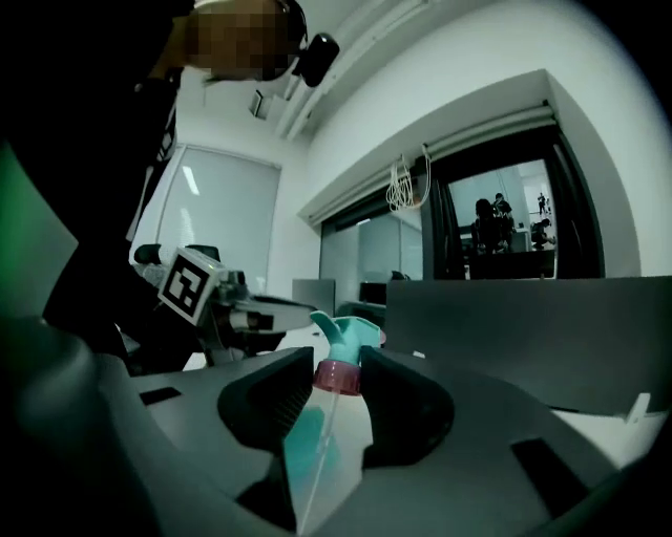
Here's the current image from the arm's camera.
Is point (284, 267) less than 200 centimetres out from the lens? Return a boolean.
True
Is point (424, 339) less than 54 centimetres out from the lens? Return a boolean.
True
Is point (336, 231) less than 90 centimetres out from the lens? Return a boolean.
False
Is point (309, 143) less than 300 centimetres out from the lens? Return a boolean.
True
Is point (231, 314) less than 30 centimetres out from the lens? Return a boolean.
True
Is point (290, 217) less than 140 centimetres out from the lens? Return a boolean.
False
